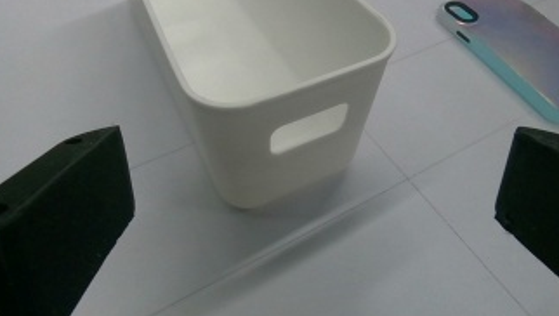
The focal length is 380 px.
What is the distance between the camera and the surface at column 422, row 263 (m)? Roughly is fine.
Approximately 0.20 m.
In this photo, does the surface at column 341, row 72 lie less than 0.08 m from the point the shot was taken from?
no
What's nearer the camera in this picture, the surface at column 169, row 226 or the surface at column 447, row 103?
The surface at column 169, row 226 is closer to the camera.
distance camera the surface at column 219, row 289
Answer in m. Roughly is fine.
I'd say 0.20 m.
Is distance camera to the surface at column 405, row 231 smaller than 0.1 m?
no
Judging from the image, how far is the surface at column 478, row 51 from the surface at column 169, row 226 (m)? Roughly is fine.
It's about 0.27 m.
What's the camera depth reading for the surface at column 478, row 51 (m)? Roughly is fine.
Approximately 0.30 m.
